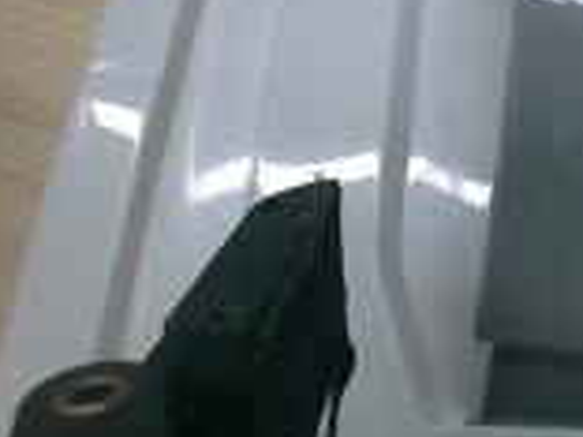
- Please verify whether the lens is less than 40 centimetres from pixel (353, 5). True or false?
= true
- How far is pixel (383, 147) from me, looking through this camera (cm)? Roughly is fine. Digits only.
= 16
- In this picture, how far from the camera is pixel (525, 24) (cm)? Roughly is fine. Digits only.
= 11
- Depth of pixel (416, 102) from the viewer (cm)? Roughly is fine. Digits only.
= 16
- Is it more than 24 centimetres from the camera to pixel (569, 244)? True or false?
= false
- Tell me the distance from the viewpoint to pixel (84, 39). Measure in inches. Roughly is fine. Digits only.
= 7
